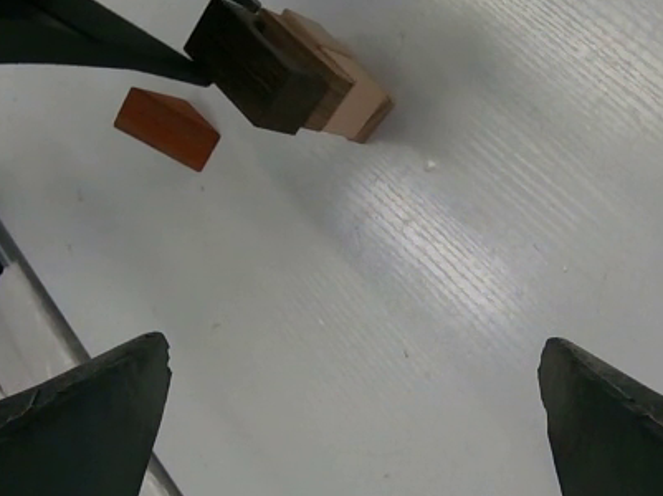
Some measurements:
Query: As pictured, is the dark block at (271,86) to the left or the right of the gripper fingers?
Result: Left.
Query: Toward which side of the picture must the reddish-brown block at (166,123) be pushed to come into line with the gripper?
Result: Right.
